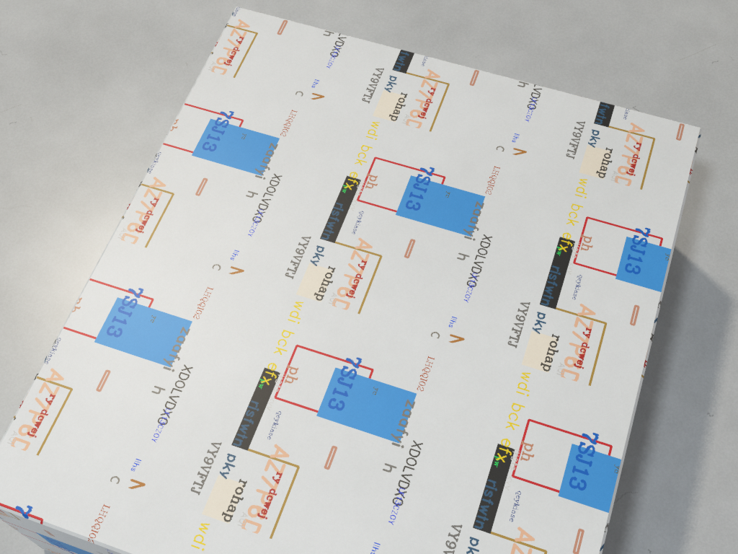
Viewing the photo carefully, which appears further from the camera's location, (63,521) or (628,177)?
(628,177)

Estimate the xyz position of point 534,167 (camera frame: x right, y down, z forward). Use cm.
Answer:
(5.1, -3.4, 30.1)

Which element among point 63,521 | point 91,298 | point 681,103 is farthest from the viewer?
point 681,103

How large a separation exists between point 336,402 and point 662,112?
20.1 cm

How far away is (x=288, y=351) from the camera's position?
274 mm

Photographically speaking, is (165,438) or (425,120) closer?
(165,438)

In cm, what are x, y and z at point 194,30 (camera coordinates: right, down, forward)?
(-7.4, -10.4, 41.1)

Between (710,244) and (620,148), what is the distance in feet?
0.258

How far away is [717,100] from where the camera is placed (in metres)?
0.390

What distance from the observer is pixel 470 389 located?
10.55 inches

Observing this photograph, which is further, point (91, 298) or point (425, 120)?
point (425, 120)

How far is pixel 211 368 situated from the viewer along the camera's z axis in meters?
0.272

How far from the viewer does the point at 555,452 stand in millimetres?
259

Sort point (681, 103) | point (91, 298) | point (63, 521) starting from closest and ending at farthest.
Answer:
point (63, 521)
point (91, 298)
point (681, 103)

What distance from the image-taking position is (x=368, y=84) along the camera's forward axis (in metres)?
0.317

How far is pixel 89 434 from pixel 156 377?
23 millimetres

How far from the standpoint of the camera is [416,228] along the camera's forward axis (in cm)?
29.2

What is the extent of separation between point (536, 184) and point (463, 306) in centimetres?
4.8

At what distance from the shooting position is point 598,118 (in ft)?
1.016

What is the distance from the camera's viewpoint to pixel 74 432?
0.866ft

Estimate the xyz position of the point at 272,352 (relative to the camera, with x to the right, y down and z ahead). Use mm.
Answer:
(-27, 21, 274)

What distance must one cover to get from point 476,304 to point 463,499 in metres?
0.057

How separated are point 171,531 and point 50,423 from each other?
4.6 centimetres
